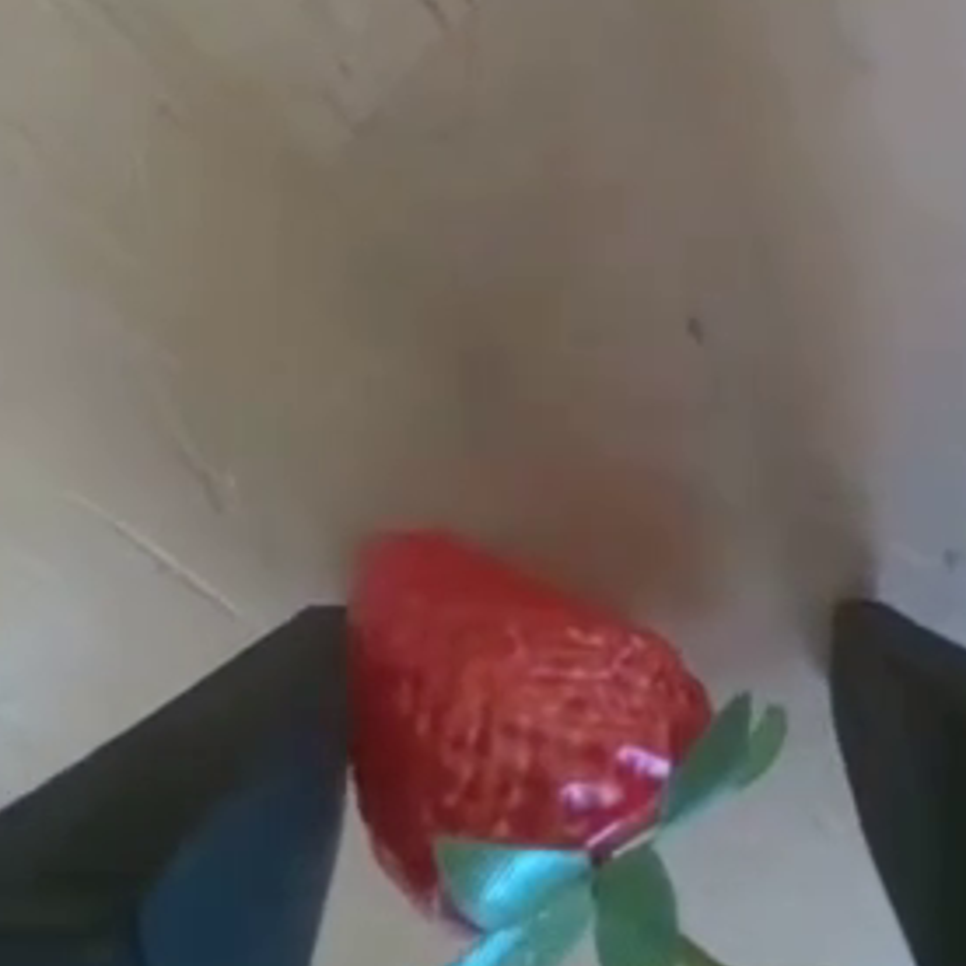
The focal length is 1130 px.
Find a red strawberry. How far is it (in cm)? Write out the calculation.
Pixel: (526, 701)
Edges: (413, 895), (558, 592)
Span in pixels = sqrt((558 - 413)^2 + (895 - 592)^2) = 336 px
Physical span: about 2.8 cm
Distance = focal length * physical span / span in pixels = 1130 * 2.8 / 336 = 9.4 cm
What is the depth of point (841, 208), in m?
0.090
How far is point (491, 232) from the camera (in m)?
0.093
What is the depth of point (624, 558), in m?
0.106
